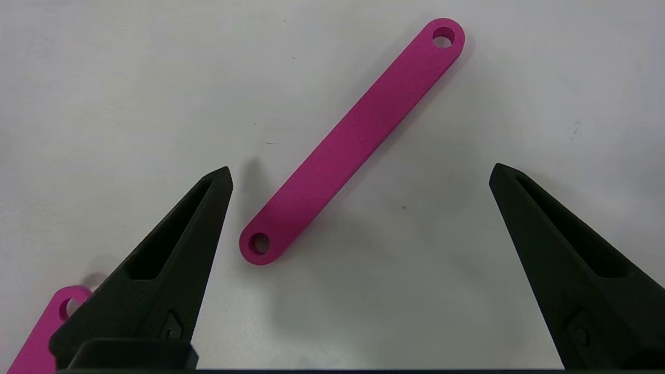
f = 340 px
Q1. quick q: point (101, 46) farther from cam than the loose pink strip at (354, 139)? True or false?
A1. true

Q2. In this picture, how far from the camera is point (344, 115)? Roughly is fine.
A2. 14 centimetres

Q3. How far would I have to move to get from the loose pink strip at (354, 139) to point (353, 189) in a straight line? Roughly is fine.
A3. 2 centimetres

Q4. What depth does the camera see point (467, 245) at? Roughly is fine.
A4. 13 centimetres

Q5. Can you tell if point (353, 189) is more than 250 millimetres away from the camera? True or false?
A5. false

